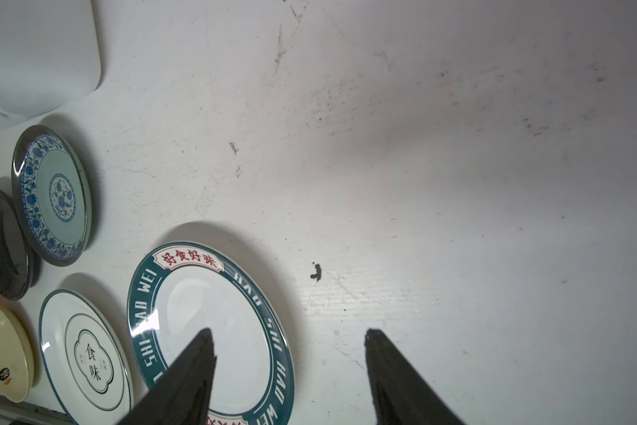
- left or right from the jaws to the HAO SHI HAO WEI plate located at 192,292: left
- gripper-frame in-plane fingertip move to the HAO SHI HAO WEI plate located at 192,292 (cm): 9 to the left and 10 down
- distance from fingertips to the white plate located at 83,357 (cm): 39
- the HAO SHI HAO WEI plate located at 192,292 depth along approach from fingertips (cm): 12
